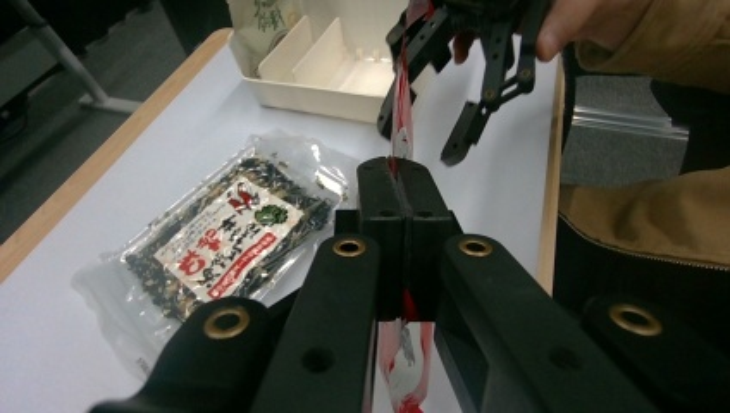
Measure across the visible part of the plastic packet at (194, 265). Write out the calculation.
True size ≈ 27.7 cm
Opposite edges: (105, 335), (338, 153)
Size in the image = √((338 - 105)² + (335 - 153)²) = 296 px
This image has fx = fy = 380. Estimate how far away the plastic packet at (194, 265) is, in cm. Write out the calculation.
Depth = focal length · true size / size in the image = 380 · 27.7 / 296 = 35.6 cm
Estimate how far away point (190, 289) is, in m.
0.335
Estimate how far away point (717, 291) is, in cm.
29.5
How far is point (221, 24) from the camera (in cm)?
141.0
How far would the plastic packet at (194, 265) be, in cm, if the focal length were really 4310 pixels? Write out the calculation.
Depth = focal length · true size / size in the image = 4310 · 27.7 / 296 = 403.3 cm
